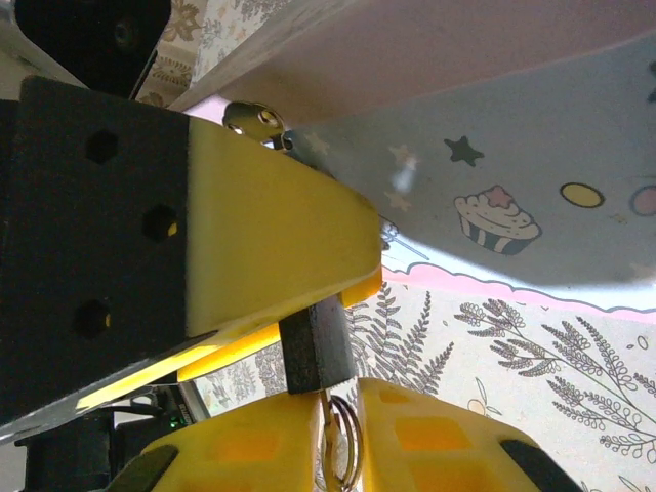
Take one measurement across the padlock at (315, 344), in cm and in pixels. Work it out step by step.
Physical span ~ 1.4 cm
Endpoints: (283, 350), (347, 339)
Span in the image = sqrt((347 - 283)**2 + (350 - 339)**2) = 65 px
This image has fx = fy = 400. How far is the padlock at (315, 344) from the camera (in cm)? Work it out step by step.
Depth = focal length * physical span / span in the image = 400 * 1.4 / 65 = 8.6 cm
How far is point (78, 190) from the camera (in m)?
0.065
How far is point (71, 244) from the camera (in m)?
0.063
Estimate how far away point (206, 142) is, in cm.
6.5
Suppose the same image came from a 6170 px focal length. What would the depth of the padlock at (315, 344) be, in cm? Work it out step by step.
Depth = focal length * physical span / span in the image = 6170 * 1.4 / 65 = 132.9 cm
